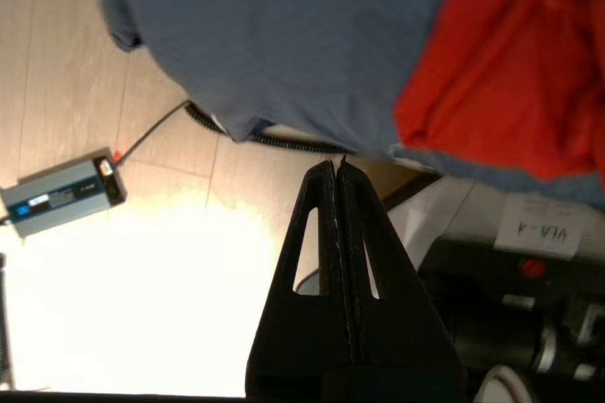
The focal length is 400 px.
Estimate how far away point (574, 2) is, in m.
0.152
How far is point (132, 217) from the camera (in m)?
0.805
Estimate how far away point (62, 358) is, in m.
0.915
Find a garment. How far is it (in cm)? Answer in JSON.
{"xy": [520, 73], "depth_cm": 17.1}
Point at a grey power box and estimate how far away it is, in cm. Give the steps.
Location: (61, 192)
Edges: (52, 167), (71, 221)
Span in the image = √((71 − 52)² + (221 − 167)²) = 57 px
True span ≈ 11.4 cm
Depth = focal length × true span / span in the image = 400 × 11.4 / 57 = 80.0 cm
